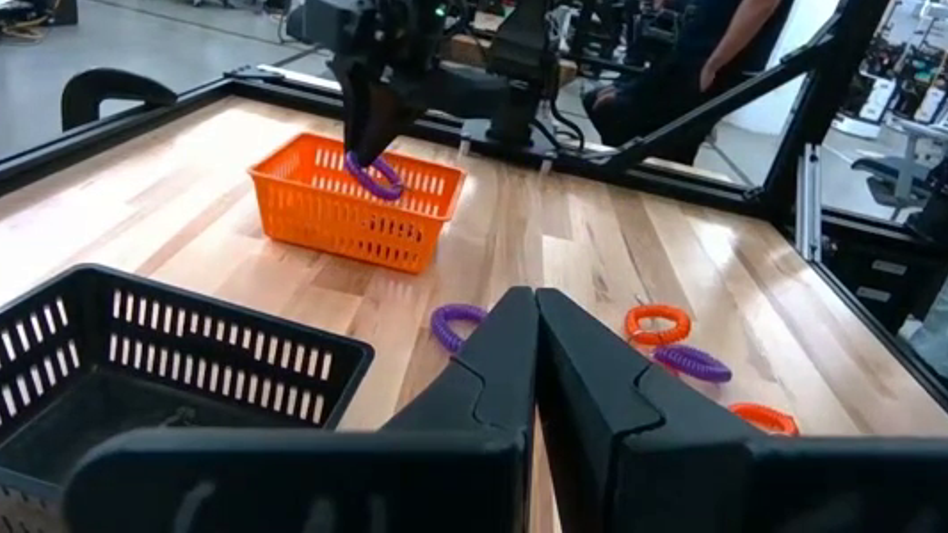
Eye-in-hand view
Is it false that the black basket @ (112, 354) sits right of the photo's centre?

yes

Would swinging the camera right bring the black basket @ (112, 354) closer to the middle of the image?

no

